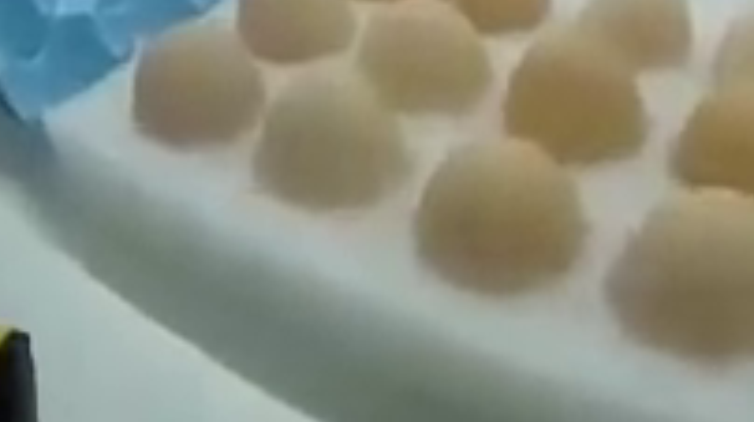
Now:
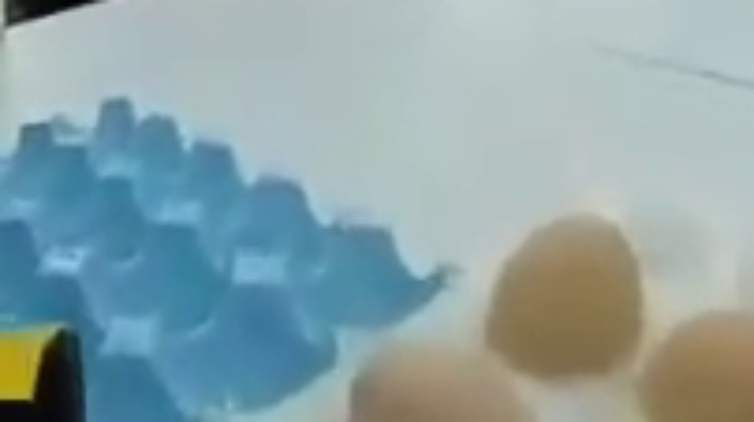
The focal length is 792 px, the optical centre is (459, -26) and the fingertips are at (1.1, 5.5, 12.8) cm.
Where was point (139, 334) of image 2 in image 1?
[81, 1]
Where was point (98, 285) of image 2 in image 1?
out of view
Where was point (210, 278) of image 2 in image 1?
out of view
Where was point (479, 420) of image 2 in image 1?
[323, 20]
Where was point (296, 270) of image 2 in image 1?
out of view
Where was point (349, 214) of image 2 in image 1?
out of view
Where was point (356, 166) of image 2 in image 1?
out of view
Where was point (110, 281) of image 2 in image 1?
out of view
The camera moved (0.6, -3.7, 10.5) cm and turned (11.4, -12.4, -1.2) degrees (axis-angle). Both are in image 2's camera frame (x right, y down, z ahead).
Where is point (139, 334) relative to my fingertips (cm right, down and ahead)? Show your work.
Match in image 1: (81, 1)
Lens distortion: too large to triangulate
Depth ≈ 19.9 cm
Right of the camera ≈ -9.2 cm
Down from the camera ≈ 10.4 cm
From the fingertips = (right, down, depth) - fingertips = (-9.2, 10.4, 19.9) - (1.1, 5.5, 12.8) = (-10.3, 4.9, 7.1) cm
Between the fingers? no
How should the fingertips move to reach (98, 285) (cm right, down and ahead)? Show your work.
Match in image 1: out of view, so can't triangulate
Depth ≈ 22.4 cm
Right of the camera ≈ -11.7 cm
Down from the camera ≈ 10.1 cm
From the fingertips = (right, down, depth) - fingertips = (-11.7, 10.1, 22.4) - (1.1, 5.5, 12.8) = (-12.8, 4.6, 9.6) cm
Between the fingers? no
